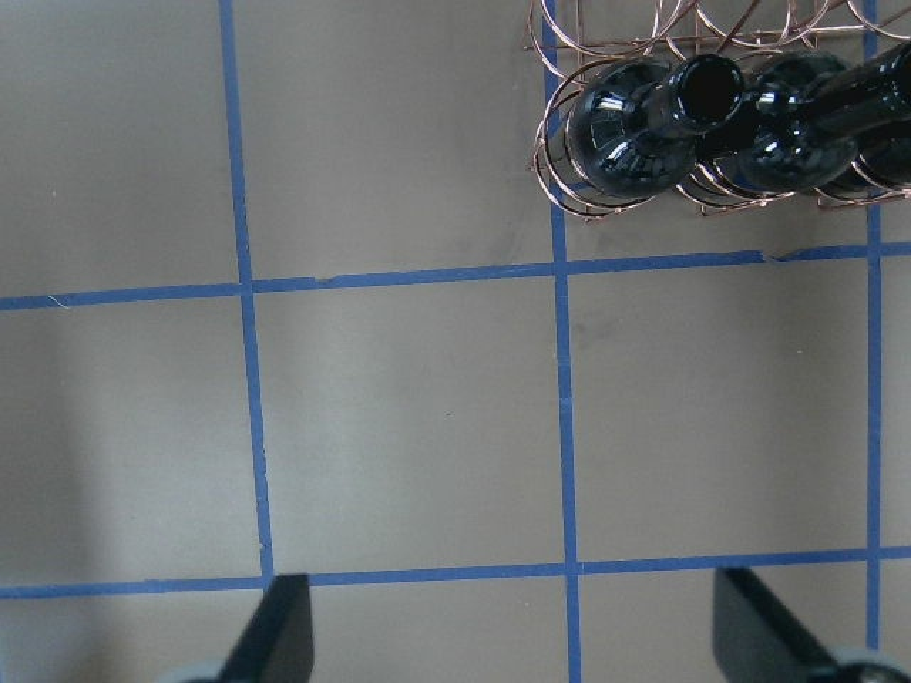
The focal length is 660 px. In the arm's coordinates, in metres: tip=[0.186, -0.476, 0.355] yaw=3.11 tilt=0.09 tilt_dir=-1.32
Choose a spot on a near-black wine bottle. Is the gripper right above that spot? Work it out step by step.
Near-black wine bottle: pixel (624, 143)
Going straight down, the gripper lands at: (487, 404)
Gap right in the picture ≈ 0.068 m
Gap up in the picture ≈ 0.150 m
Picture right, in the arm's axes = (cos(yaw), sin(yaw)) = (cos(3.11), sin(3.11)) = (-1.000, 0.032)
Picture up, in the arm's axes = (-sin(yaw), cos(yaw)) = (-0.032, -1.000)
Move = gap right × picture right + gap up × picture up = 0.068 × (-1.000, 0.032) + 0.150 × (-0.032, -1.000) = (-0.073, -0.148) m
Goal = tip + move = (0.186, -0.476) + (-0.073, -0.148) = (0.113, -0.624) m
Length of the move = √((-0.073)² + (-0.148)²) = 0.165 m
Lined up (within 0.02 m)? 0.165 ≥ 0.02, so no
